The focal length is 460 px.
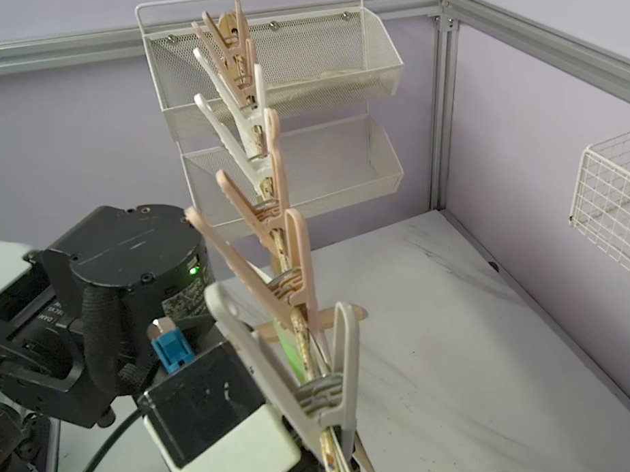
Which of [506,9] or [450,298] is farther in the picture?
[450,298]

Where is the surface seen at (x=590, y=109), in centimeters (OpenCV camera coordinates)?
(35.9, -15.5, 54.3)

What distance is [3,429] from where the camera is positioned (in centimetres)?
55.7

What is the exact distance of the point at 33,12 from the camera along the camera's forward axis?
0.651 m

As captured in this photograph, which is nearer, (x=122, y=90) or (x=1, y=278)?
(x=1, y=278)

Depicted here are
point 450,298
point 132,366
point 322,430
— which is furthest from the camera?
point 450,298

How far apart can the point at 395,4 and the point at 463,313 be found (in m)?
0.495

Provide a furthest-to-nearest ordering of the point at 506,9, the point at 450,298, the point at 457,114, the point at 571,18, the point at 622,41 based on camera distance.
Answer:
the point at 457,114 > the point at 450,298 > the point at 506,9 > the point at 571,18 > the point at 622,41

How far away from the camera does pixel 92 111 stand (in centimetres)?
72.0

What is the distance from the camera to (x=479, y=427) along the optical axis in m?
0.588

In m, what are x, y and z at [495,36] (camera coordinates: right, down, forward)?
(0.282, -0.289, 0.675)

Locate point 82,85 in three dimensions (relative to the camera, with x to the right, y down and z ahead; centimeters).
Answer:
(-30.6, -19.1, 70.0)

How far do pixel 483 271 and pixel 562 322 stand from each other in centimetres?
16.4

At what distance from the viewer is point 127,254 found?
0.751 ft

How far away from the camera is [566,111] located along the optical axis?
581mm

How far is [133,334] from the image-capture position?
23.0 cm

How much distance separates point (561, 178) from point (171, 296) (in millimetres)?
594

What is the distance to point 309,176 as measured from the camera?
78.7 cm

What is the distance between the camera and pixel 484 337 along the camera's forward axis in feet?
2.293

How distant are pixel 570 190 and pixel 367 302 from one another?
373 mm

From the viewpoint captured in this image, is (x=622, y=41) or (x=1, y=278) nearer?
(x=1, y=278)

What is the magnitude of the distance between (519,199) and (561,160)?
128mm

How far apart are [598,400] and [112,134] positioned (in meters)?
0.792
